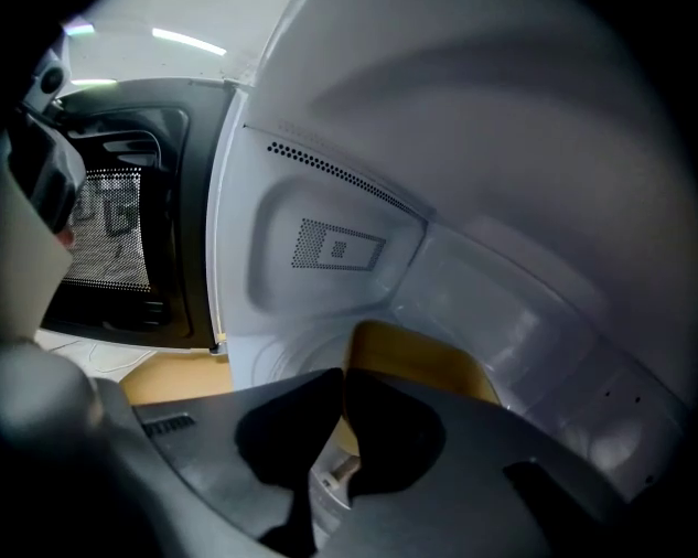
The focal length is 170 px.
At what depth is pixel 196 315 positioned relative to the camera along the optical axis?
4.72 inches

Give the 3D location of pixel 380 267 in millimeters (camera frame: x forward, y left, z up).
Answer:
(249, -48, 18)

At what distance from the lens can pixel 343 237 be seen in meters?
0.186

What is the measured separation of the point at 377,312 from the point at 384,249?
0.103m

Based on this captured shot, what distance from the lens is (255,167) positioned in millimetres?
83

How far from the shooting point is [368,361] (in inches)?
5.75

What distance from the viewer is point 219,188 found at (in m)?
0.081

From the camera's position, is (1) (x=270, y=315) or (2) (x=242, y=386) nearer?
(2) (x=242, y=386)

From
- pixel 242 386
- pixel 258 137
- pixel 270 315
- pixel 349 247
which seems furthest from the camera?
pixel 349 247

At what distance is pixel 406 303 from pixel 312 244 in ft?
0.596

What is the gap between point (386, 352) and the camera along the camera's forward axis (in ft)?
0.493

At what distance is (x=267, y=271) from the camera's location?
137mm

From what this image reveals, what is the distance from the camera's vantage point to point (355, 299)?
0.796 feet

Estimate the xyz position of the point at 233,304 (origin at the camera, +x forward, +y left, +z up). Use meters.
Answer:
(0.125, 0.099, -0.022)

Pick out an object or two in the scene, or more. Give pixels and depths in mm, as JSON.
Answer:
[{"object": "shallow yellow plastic container", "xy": [420, 355], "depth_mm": 152}]

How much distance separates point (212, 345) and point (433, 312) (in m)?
0.291

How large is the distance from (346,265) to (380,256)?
57 millimetres

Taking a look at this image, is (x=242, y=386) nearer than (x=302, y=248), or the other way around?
(x=242, y=386)
